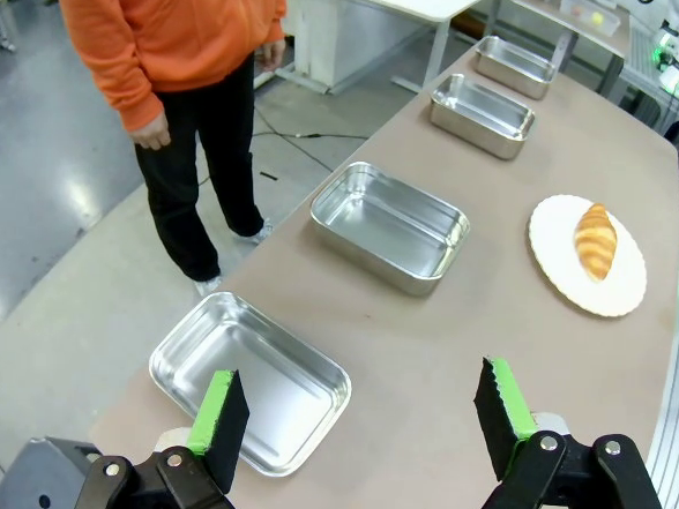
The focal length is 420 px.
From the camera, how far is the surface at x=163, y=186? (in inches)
40.8 inches
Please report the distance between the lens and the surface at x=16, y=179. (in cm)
179.0 centimetres
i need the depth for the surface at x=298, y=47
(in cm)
221.4 centimetres
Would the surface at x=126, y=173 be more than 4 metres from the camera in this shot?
no
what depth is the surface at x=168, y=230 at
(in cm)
120.7 centimetres
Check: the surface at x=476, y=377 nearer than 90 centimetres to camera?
yes
